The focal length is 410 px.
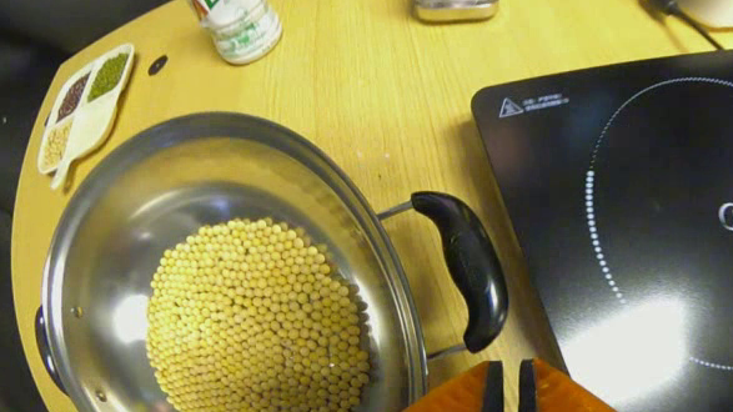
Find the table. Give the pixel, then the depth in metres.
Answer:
(360, 53), 0.327 metres

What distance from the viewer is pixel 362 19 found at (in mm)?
346

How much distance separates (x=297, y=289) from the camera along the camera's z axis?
258 millimetres

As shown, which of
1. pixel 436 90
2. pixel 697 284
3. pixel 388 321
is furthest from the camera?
pixel 436 90

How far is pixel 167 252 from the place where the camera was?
0.293m

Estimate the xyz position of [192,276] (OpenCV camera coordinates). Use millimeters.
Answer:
(-138, 60, 285)

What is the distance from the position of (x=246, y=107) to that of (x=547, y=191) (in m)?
0.268

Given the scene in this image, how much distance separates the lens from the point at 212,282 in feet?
0.914

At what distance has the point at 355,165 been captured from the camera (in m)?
0.282

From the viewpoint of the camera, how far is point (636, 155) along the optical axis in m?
0.172

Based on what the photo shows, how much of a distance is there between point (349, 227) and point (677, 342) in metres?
0.179

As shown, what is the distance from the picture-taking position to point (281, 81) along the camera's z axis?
33.8 cm

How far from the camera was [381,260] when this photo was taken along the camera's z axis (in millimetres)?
178

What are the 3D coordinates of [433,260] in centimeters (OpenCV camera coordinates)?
(4.0, 3.7, 23.7)

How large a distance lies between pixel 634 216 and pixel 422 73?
207 mm

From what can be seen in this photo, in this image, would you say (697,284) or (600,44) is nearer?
(697,284)

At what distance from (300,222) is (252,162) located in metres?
0.054

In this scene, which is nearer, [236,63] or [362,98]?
[362,98]
